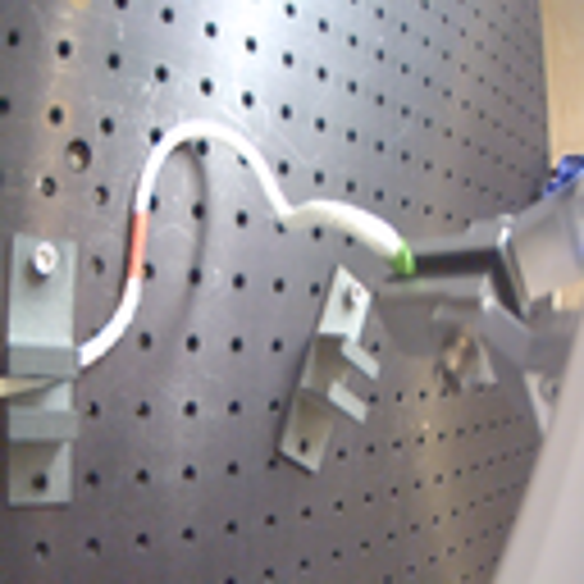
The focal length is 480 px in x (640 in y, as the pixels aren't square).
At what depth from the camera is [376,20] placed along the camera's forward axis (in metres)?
0.307

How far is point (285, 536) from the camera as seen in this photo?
0.264 metres

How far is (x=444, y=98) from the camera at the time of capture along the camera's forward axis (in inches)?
13.74

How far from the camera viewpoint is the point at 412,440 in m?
0.325

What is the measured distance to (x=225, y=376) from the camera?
243 mm

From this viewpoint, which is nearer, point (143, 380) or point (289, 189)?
point (143, 380)

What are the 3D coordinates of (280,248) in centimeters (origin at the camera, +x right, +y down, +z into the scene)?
(-0.9, -1.9, 26.2)

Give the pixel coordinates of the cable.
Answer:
(234, 139)

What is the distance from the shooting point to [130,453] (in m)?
0.213

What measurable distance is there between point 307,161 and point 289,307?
6.4cm

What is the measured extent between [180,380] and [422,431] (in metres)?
0.184

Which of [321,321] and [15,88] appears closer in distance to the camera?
[15,88]

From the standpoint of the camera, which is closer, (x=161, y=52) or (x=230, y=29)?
(x=161, y=52)

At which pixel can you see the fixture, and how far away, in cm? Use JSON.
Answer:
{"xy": [339, 362], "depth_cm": 25.7}

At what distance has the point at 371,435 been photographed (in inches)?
11.89

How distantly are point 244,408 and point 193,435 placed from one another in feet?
0.098

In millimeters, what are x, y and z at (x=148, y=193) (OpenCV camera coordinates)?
(-68, -35, 211)

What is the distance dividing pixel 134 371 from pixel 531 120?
0.416m

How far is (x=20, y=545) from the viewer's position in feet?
0.594
